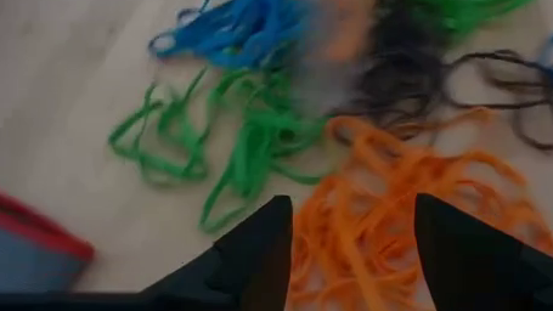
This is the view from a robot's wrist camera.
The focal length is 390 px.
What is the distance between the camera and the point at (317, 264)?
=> ~7.4 inches
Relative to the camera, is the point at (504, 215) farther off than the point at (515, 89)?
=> No
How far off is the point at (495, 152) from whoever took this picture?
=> ~8.2 inches
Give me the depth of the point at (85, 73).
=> ~11.3 inches
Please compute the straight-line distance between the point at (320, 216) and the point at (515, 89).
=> ~5.8 inches
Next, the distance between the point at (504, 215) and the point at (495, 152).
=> ~1.6 inches
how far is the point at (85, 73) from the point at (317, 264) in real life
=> ~8.3 inches
